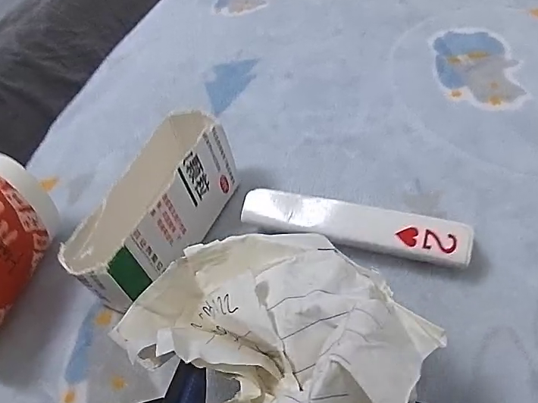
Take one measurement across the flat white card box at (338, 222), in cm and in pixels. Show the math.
Physical size ≈ 8.9 cm
Edge pixels: (243, 203), (473, 249)
Apparent size = √((473 − 243)² + (249 − 203)²) = 235 px
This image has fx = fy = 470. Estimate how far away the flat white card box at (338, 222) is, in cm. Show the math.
Distance = focal length × physical size ÷ apparent size = 470 × 8.9 ÷ 235 = 17.8 cm
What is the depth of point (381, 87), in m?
0.24
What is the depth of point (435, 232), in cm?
15.9
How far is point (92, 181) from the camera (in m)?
0.24
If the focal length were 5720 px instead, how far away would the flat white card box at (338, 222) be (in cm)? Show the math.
Distance = focal length × physical size ÷ apparent size = 5720 × 8.9 ÷ 235 = 216.6 cm
